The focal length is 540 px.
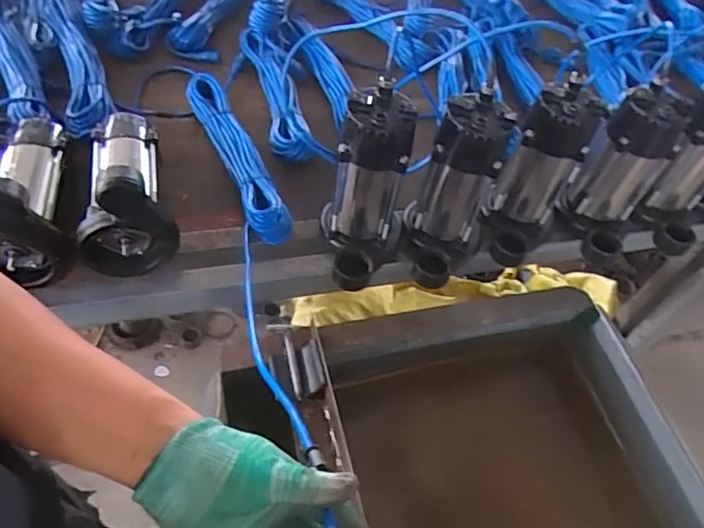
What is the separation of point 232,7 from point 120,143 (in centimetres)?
44.3

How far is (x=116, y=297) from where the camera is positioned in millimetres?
728

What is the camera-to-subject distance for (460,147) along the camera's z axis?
65.4 cm

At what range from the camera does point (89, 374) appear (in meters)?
0.38

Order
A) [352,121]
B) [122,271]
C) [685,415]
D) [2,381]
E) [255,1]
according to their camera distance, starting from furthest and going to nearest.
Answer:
[685,415] > [255,1] > [122,271] > [352,121] > [2,381]

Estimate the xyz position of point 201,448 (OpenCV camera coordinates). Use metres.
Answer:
(-0.100, 0.122, 0.365)

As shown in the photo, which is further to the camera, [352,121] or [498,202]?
[498,202]

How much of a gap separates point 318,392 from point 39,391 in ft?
1.09

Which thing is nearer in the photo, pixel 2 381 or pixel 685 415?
pixel 2 381

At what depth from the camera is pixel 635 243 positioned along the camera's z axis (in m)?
0.91

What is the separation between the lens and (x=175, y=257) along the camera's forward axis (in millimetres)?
750

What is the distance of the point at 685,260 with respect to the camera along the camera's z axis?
1.16 metres

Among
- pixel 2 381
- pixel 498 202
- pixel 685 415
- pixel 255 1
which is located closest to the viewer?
pixel 2 381

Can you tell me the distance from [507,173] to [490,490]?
17.15 inches

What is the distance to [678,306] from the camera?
1223 millimetres

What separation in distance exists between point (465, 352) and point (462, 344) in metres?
0.01

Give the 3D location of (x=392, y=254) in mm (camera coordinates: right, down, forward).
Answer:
(60, -14, 802)

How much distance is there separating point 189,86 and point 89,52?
181 mm

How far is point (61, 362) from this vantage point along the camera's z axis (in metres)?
0.37

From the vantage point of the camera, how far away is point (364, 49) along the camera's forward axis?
1.03m

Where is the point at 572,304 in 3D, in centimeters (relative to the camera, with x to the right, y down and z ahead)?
(31.8, 5.8, 78.5)

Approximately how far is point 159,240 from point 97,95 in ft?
1.00

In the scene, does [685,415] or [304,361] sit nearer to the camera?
[304,361]
